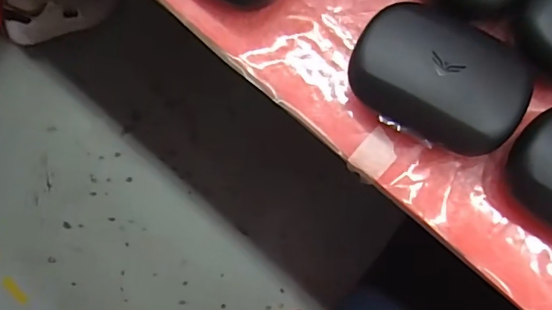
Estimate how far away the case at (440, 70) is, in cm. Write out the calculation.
Endpoints: (359, 37), (521, 120)
True size ~ 9.2 cm
Size in pixels = sqrt((521 - 359)**2 + (120 - 37)**2) = 182 px
Focal length ~ 490 px
Distance from the camera = focal length * true size / size in pixels = 490 * 9.2 / 182 = 24.8 cm
